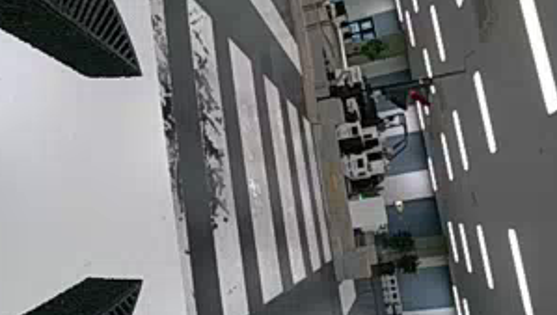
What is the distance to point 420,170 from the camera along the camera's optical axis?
14.599m

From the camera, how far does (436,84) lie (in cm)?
995.9

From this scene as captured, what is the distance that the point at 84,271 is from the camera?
0.481 meters

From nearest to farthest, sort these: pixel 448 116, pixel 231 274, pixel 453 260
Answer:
pixel 231 274, pixel 448 116, pixel 453 260

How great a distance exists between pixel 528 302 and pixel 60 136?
6484 mm

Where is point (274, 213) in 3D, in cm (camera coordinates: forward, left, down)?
(384.9, 3.7, 53.6)

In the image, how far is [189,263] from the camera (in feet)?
7.176

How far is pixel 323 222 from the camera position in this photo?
6.211 metres

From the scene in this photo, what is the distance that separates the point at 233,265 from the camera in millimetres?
2738

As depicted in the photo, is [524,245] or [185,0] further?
[524,245]

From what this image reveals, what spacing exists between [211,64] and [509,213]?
16.223ft

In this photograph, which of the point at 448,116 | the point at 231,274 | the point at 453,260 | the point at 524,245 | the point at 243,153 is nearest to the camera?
the point at 231,274

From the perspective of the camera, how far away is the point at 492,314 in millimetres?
7874

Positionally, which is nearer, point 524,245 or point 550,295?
point 550,295

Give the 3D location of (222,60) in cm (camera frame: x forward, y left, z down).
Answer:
(329.7, 45.0, -77.7)

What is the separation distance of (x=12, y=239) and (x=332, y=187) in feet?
23.003

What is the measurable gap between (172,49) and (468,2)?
5.260 meters

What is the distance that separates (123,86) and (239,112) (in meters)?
2.833

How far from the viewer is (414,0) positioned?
35.901 feet

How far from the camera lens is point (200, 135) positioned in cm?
261.9

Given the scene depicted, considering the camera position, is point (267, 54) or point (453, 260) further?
point (453, 260)

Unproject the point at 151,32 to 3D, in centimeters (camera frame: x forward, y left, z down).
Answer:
(75.3, 23.2, -22.8)

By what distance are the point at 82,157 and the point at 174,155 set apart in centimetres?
176.2
